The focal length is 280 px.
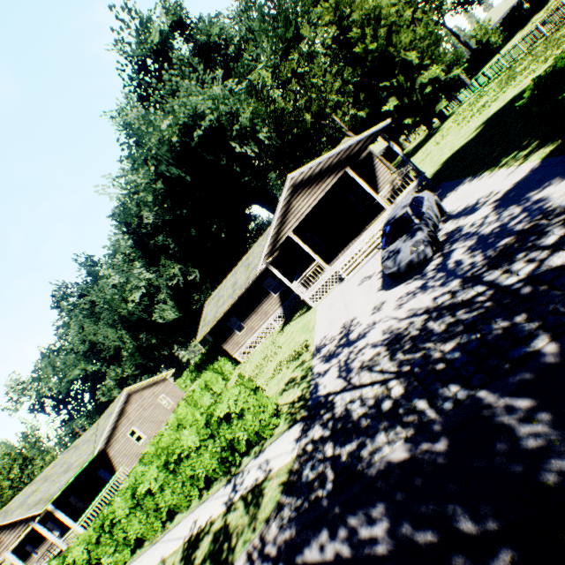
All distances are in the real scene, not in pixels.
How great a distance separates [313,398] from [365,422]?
125 inches

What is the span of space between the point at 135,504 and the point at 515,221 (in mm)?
16283

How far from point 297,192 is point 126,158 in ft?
80.3

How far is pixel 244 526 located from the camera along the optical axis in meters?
6.87

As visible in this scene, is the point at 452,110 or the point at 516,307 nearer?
the point at 516,307

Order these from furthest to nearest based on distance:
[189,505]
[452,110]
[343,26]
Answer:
1. [452,110]
2. [343,26]
3. [189,505]

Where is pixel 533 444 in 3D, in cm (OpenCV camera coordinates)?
(304, 196, 342)

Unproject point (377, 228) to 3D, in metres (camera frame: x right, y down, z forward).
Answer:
(5.73, -3.28, 17.06)

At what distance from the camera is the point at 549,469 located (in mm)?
3139

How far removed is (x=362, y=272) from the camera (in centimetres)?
1551

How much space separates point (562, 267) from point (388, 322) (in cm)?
443

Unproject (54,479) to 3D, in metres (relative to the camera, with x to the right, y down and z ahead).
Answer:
(-17.52, 15.15, 21.69)

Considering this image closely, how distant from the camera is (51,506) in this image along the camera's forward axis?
759 inches

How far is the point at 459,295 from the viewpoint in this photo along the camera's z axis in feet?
22.3

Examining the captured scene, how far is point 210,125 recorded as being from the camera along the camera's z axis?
29.9 metres

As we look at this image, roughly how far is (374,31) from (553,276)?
135 ft

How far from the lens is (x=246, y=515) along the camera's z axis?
717cm

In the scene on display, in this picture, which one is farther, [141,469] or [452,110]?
[452,110]

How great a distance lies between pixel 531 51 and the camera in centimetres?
2216

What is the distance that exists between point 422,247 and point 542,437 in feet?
21.8

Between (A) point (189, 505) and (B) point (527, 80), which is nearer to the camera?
(A) point (189, 505)

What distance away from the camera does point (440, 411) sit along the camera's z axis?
189 inches

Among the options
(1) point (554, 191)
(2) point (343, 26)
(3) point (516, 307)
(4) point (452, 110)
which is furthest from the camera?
(4) point (452, 110)
